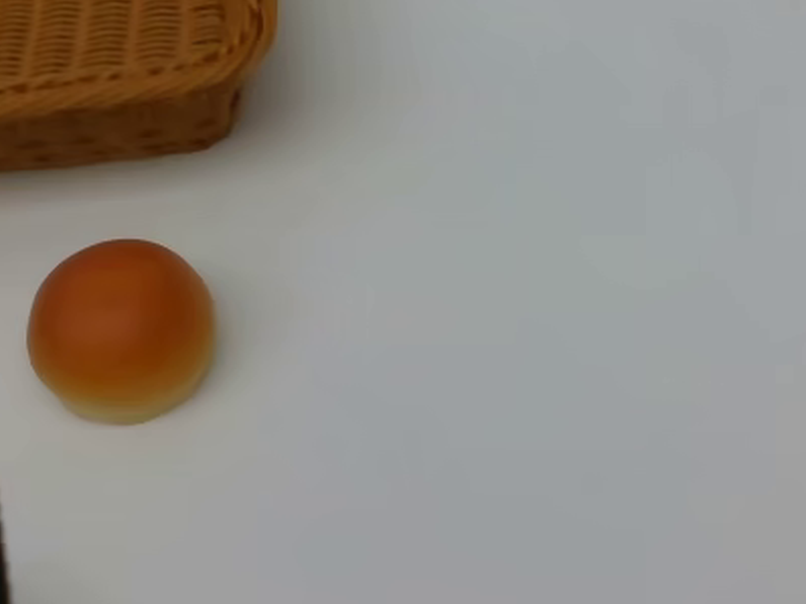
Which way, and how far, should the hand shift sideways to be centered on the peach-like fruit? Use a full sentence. The sideways correction needed to align the end effector with the peach-like fruit is 9.3 centimeters left.
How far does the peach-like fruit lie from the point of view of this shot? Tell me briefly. The scene depth at the peach-like fruit is 42.2 centimeters.
